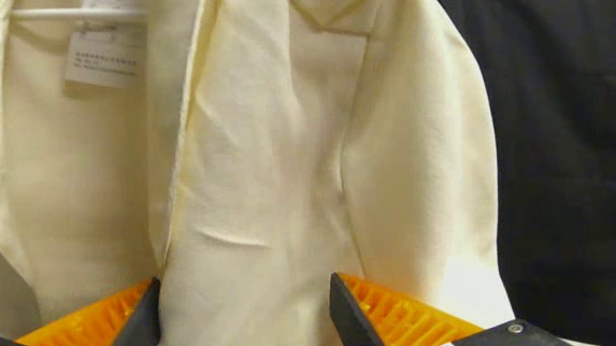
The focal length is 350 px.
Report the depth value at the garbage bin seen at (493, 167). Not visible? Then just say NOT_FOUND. NOT_FOUND
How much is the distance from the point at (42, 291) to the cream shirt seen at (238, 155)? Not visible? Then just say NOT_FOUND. 15.0 cm
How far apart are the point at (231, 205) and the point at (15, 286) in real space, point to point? 15.0 cm
